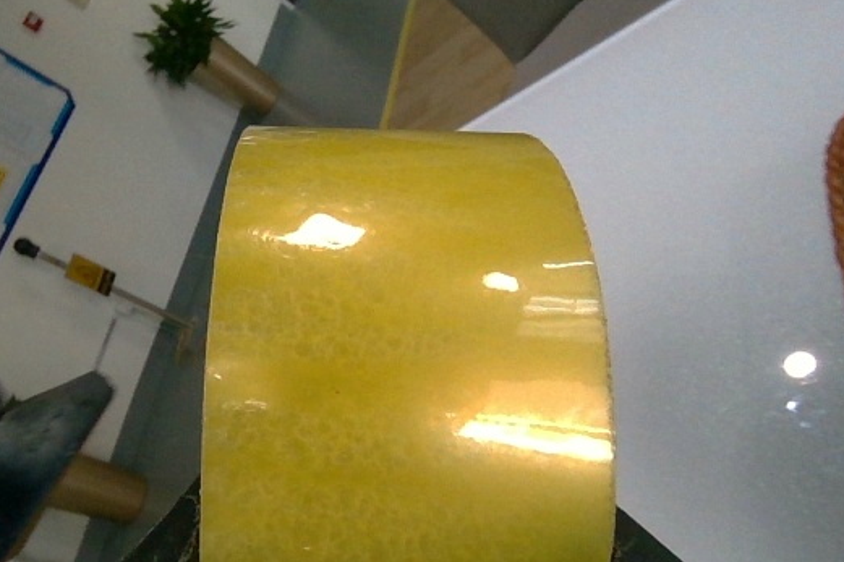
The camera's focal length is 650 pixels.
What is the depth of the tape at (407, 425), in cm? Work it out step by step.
Physical size ≈ 4.6 cm
Opposite edges: (203, 422), (611, 422)
Apparent size = 611 − 203 = 408 px
Depth = focal length × physical size ÷ apparent size = 650 × 4.6 ÷ 408 = 7.3 cm
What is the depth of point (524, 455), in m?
0.072
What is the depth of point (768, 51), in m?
0.451
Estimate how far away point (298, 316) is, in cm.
7.5
